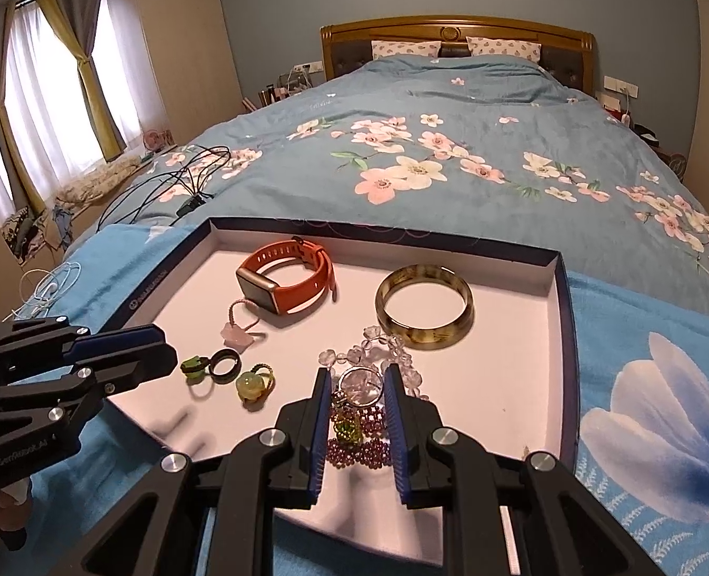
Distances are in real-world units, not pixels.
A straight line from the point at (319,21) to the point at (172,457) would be 263 centimeters long.
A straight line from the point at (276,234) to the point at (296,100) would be 131 centimeters long.
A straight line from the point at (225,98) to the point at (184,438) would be 294 centimeters long.
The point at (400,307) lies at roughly 21 centimeters from the camera.
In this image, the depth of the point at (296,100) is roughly 128 centimeters.
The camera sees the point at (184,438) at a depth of 16 centimeters.
